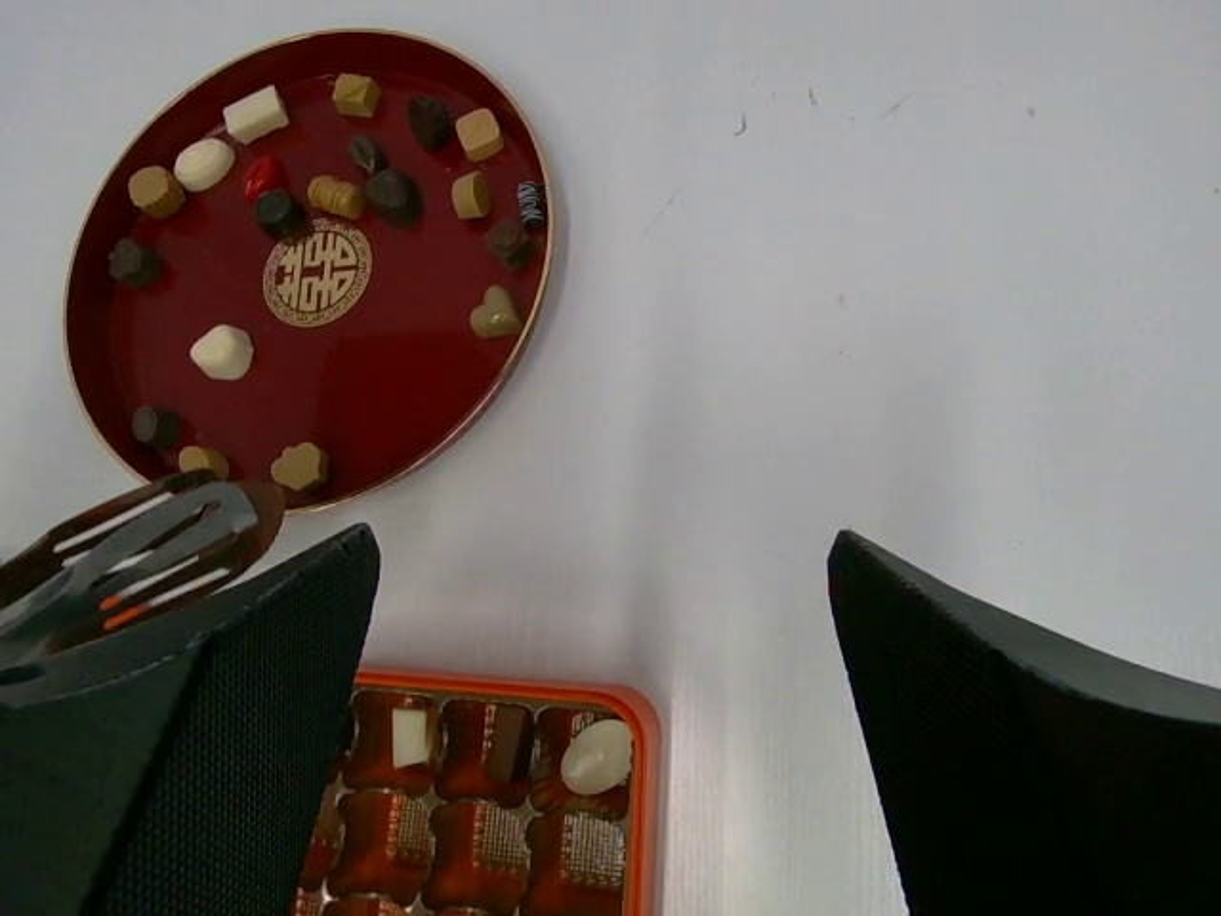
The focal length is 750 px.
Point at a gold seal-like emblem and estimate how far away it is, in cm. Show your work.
Pixel: (315, 277)
Edges: (269, 306), (366, 243)
Apparent span = sqrt((366 - 269)^2 + (306 - 243)^2) = 116 px
Actual span: about 7.0 cm
Distance from the camera = focal length * actual span / apparent span = 750 * 7.0 / 116 = 45.3 cm
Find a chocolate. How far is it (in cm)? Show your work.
Pixel: (430, 119)
Edges: (431, 96), (431, 147)
Apparent span = 147 - 96 = 51 px
Actual span: about 3.1 cm
Distance from the camera = focal length * actual span / apparent span = 750 * 3.1 / 51 = 45.6 cm
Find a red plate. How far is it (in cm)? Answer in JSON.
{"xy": [378, 386], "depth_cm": 41.6}
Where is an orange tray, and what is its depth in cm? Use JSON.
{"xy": [426, 838], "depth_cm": 33.9}
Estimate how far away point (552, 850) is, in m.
0.34
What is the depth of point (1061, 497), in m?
0.35
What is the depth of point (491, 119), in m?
0.43
